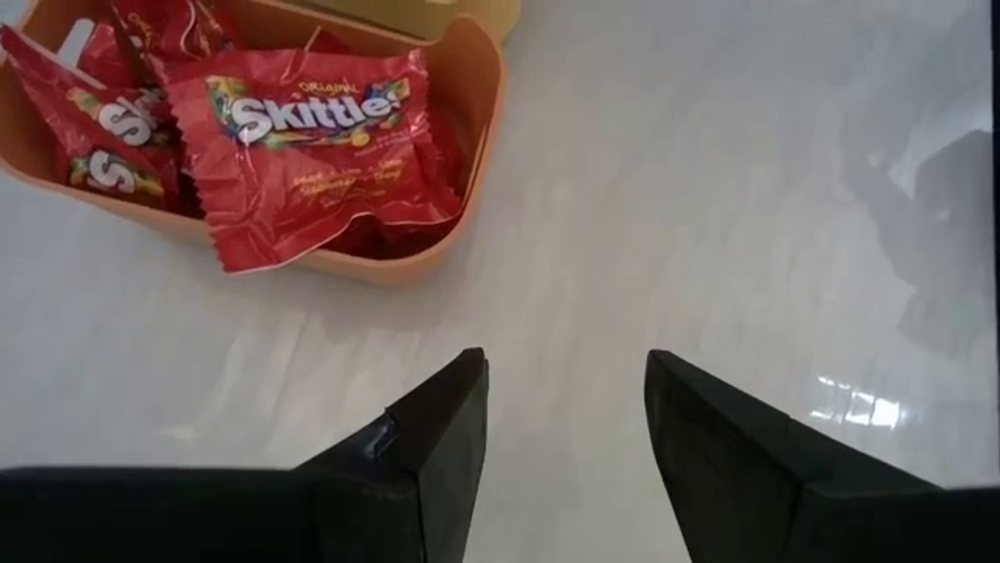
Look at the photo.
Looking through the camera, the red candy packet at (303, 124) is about 15.6 cm away.
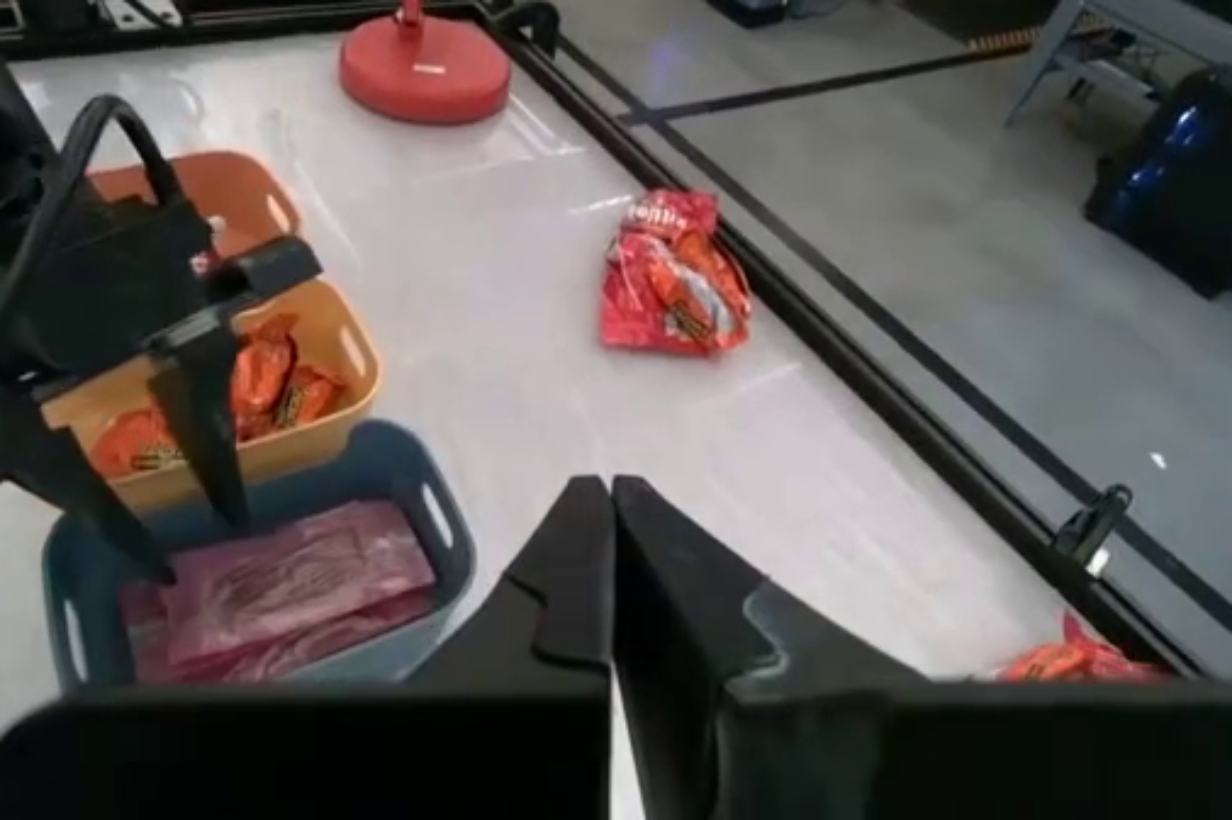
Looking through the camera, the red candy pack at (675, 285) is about 51.5 cm away.
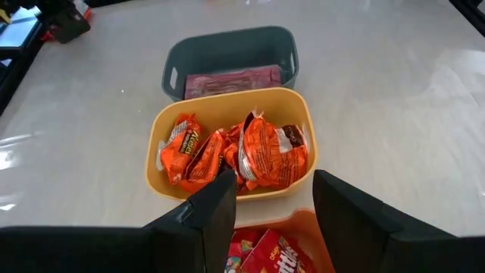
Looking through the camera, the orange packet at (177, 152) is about 24.5 cm away.
